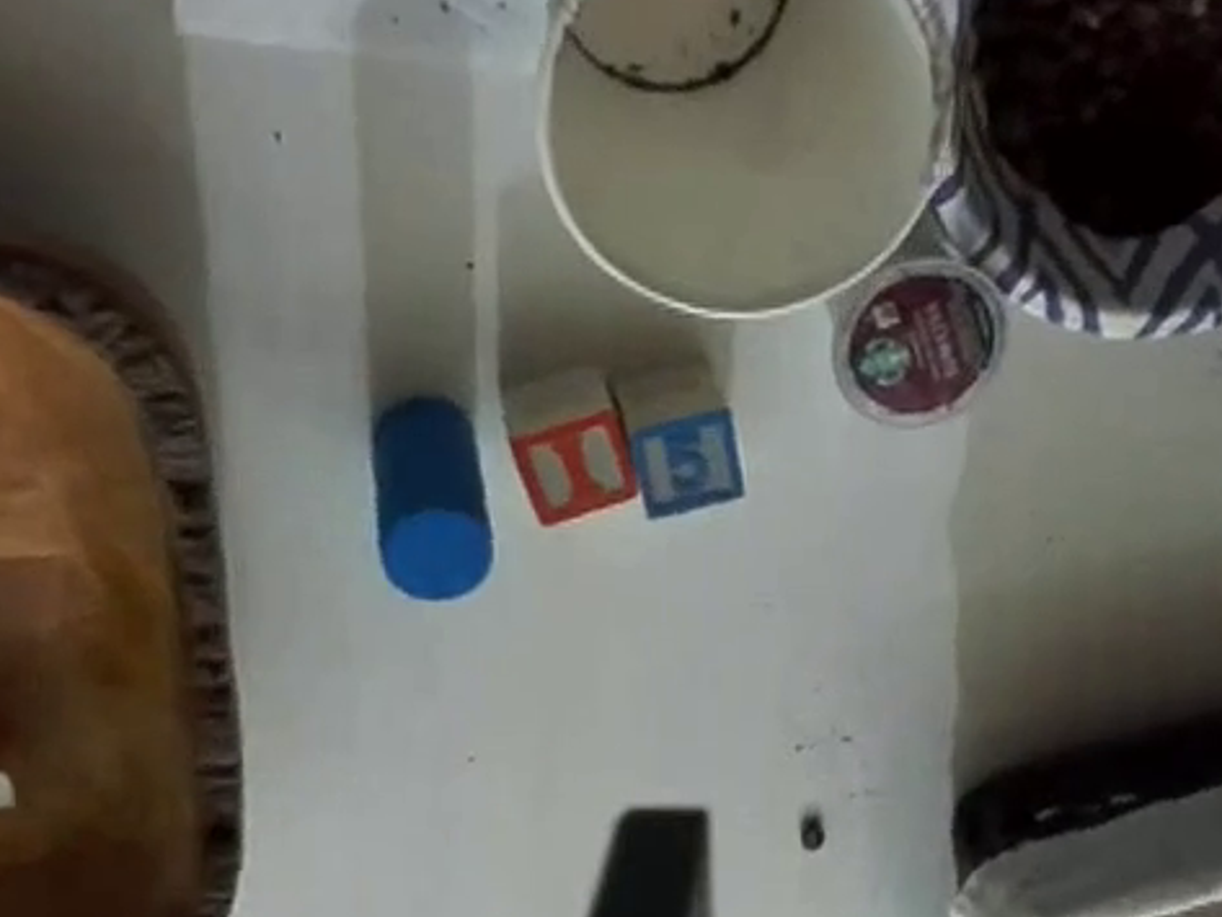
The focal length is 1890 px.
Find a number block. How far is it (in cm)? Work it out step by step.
Location: (572, 448)
Endpoints: (548, 377), (593, 512)
Size in pixels = √((593 − 548)² + (512 − 377)²) = 142 px
Real size ≈ 4.0 cm
Depth = focal length × real size / size in pixels = 1890 × 4.0 / 142 = 53.2 cm
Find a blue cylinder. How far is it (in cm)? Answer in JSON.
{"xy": [422, 435], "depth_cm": 52.6}
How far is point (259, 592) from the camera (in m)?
0.56
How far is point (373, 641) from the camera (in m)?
0.58
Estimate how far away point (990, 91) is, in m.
0.51
